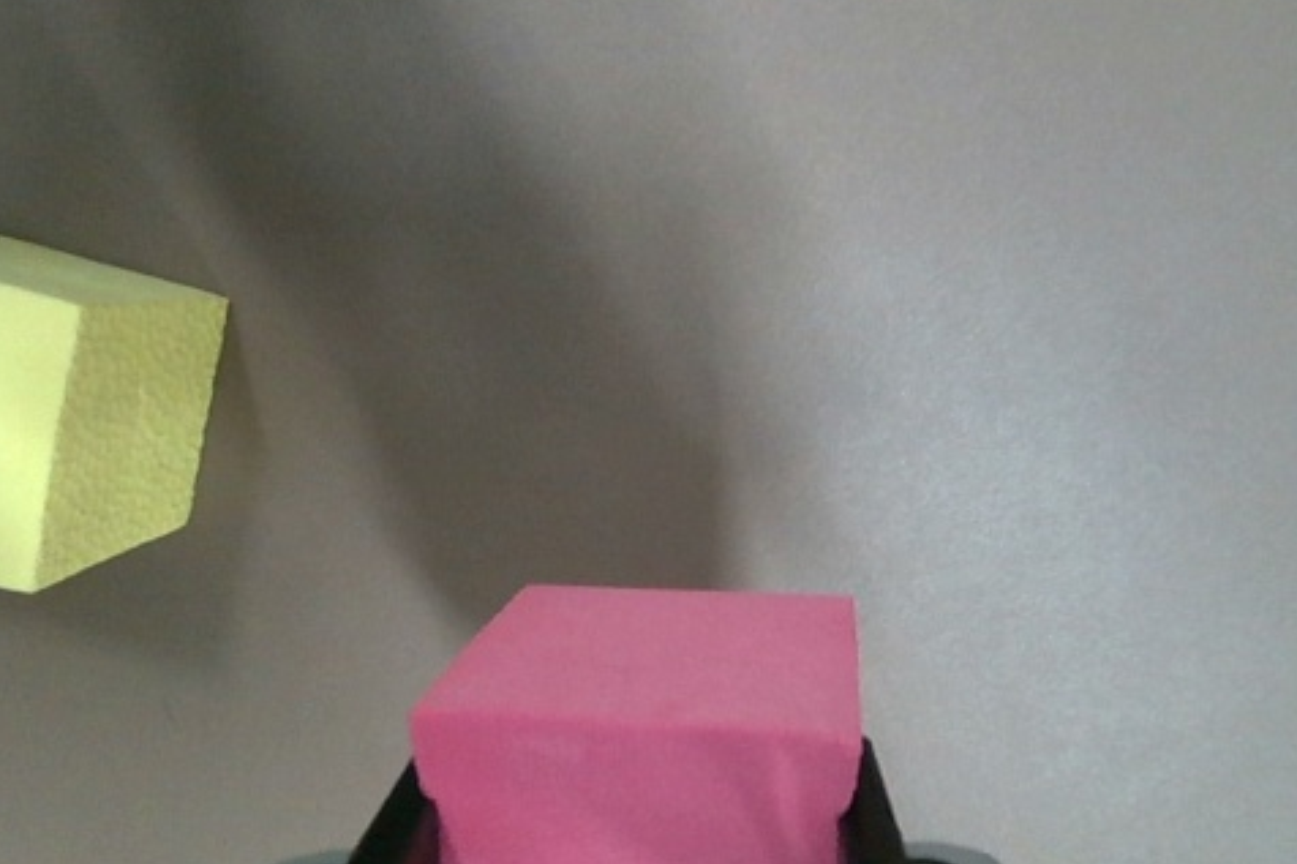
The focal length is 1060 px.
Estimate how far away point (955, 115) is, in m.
0.24
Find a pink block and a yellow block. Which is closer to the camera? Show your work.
Pink block: at (638, 756), depth ≈ 13.3 cm
Yellow block: at (20, 382), depth ≈ 20.0 cm
Comparison: 13.3 < 20.0
Closer: pink block
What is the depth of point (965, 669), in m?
0.26
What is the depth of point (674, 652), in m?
0.15
